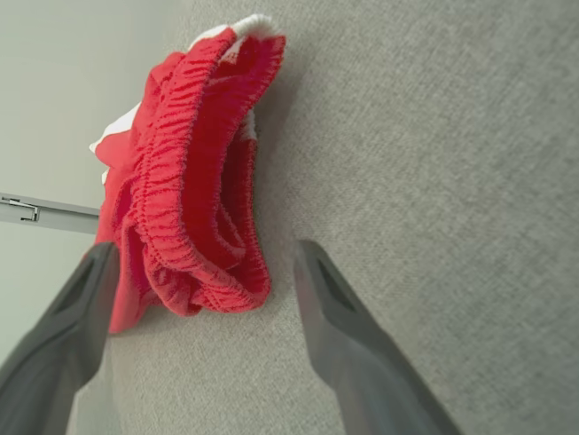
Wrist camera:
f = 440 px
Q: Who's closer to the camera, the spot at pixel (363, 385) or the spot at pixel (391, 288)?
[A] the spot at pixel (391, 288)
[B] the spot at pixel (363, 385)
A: B
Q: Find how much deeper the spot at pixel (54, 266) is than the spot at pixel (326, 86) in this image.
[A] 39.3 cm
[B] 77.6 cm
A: B
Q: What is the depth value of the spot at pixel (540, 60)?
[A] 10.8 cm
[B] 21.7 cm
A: A
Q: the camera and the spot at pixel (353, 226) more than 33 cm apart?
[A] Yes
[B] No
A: B
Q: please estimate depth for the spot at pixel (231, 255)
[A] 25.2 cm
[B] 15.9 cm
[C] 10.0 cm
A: B
